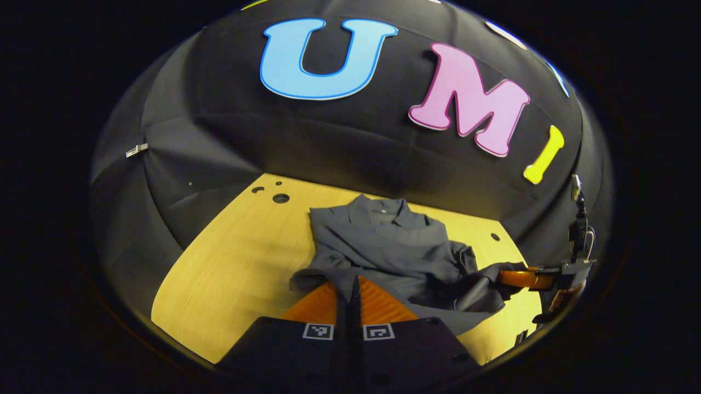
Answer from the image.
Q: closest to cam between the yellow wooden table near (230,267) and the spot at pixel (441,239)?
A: The yellow wooden table near (230,267)
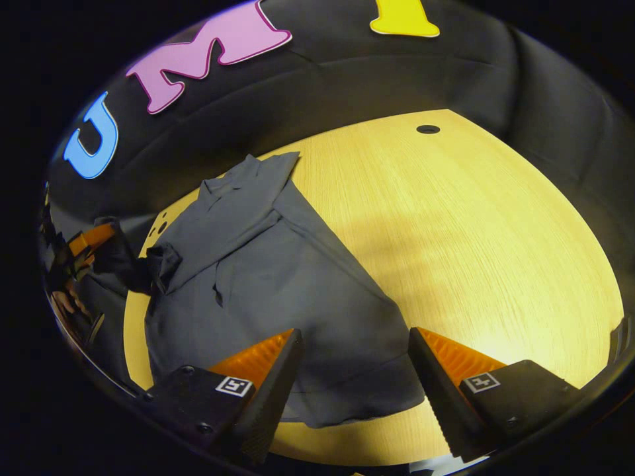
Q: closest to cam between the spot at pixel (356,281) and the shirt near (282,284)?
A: The spot at pixel (356,281)
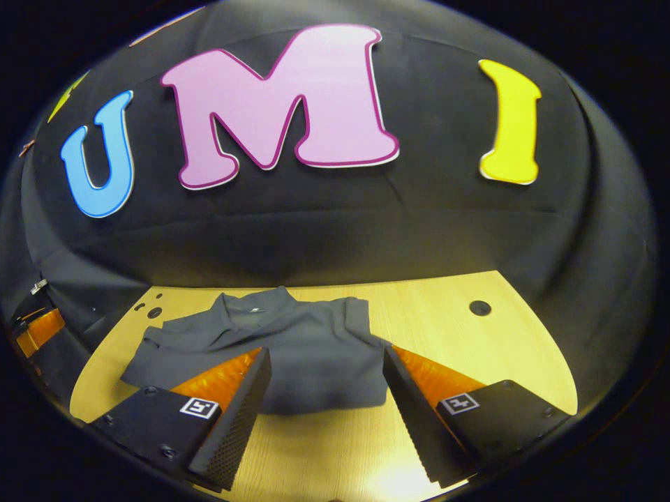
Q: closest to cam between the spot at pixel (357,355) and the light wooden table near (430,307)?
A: The spot at pixel (357,355)
